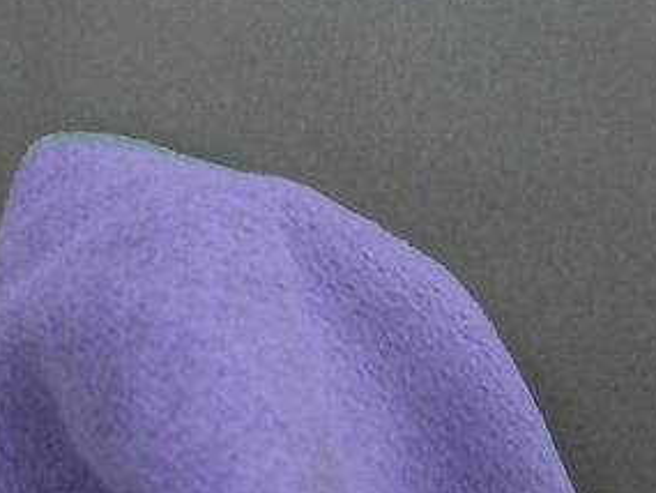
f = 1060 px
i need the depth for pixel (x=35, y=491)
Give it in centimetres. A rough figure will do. Approx. 22 cm
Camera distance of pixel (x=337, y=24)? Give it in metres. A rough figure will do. Approx. 0.25 m
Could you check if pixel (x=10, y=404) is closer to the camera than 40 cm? Yep
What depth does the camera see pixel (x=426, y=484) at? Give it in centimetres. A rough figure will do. Approx. 22 cm
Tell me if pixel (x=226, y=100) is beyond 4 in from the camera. Yep
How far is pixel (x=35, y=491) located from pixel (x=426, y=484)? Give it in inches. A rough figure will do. Approx. 3 in
